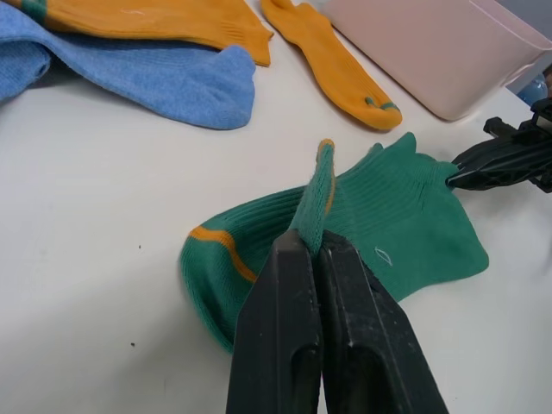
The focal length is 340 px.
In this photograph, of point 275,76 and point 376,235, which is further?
point 275,76

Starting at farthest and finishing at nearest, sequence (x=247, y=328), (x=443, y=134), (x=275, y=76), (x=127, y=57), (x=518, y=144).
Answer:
1. (x=443, y=134)
2. (x=275, y=76)
3. (x=518, y=144)
4. (x=127, y=57)
5. (x=247, y=328)

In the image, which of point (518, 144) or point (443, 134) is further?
point (443, 134)

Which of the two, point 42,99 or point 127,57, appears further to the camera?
point 127,57

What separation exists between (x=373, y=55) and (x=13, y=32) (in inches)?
13.40

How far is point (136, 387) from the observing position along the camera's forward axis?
10.9cm

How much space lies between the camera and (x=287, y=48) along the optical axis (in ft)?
1.036

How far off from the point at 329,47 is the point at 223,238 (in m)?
0.276

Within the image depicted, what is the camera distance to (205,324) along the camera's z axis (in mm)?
126

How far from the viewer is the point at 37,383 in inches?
3.93

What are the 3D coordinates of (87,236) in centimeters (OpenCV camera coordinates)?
(-7.3, 1.2, 13.1)

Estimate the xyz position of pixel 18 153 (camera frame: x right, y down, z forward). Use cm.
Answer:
(-10.7, -2.2, 14.1)

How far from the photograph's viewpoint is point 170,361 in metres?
0.117

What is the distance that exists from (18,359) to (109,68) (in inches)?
5.71

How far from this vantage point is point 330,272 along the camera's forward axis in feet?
0.235

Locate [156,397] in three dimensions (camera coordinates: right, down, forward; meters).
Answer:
(-0.039, 0.062, 0.110)

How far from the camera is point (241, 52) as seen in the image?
0.780ft

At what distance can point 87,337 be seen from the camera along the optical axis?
112mm

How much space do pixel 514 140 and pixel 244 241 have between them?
0.205 m

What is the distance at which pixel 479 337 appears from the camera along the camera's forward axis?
186mm

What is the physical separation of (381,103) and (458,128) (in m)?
0.124

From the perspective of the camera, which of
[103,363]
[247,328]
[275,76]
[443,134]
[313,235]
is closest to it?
[247,328]

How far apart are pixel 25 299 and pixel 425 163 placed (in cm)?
23.3
